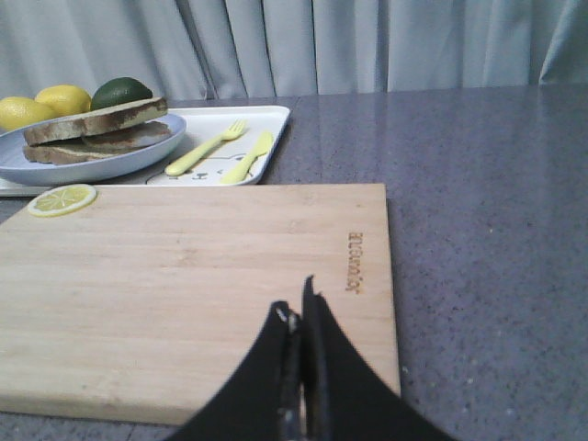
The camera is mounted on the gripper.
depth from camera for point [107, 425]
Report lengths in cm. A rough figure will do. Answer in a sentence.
The distance between the lens and point [107, 425] is 23 centimetres.
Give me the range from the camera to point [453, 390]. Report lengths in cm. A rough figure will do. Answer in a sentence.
The camera sees point [453, 390] at a depth of 23 centimetres.
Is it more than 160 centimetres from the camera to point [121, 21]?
No
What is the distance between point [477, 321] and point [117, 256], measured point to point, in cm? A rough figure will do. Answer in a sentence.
Point [477, 321] and point [117, 256] are 25 centimetres apart.
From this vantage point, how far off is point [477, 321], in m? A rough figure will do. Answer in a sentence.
Point [477, 321] has a depth from the camera of 0.27 metres.
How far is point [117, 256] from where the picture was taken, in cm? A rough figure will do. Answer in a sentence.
Point [117, 256] appears at a camera distance of 33 centimetres.
